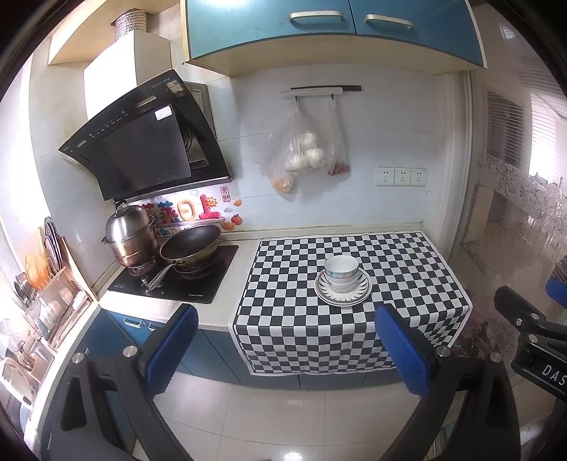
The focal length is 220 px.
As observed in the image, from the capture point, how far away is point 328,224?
1110mm

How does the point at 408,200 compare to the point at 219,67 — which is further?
the point at 408,200

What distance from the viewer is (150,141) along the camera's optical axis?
0.686 metres

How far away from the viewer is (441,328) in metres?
0.631

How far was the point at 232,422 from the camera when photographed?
3.135ft

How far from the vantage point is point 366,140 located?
0.857 metres

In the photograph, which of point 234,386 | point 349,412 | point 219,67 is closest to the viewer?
point 219,67

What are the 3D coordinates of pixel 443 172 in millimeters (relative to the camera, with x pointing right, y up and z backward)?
(777, 350, -834)

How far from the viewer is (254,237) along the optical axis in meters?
1.179

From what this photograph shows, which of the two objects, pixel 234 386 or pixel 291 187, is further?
pixel 234 386

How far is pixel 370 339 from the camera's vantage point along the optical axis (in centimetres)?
66.6

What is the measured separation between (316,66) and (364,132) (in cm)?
37.2

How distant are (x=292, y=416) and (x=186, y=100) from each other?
163.5 centimetres

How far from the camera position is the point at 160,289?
87.8cm

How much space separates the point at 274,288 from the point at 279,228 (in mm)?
407

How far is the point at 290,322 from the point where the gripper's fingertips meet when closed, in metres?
0.600

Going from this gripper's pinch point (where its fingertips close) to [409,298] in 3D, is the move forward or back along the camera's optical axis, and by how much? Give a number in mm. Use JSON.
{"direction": "forward", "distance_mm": 553}

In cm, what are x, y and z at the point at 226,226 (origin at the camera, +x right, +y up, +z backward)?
(-33.8, 9.1, -117.4)

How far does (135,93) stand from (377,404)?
190.0 cm

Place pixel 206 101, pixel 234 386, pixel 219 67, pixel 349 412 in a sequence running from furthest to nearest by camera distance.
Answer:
pixel 234 386 > pixel 349 412 > pixel 206 101 > pixel 219 67

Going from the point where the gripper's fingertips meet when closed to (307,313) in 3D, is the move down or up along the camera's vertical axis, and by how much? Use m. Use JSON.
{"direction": "down", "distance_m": 0.206}

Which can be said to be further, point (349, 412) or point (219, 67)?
point (349, 412)

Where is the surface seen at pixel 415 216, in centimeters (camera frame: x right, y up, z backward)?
(69.9, 14.3, -102.5)

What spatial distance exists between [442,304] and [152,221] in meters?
1.390

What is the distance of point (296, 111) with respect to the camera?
0.785m

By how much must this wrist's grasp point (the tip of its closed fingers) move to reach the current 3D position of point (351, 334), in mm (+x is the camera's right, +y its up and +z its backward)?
(211, -270, -522)

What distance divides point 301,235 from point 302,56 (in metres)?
0.865
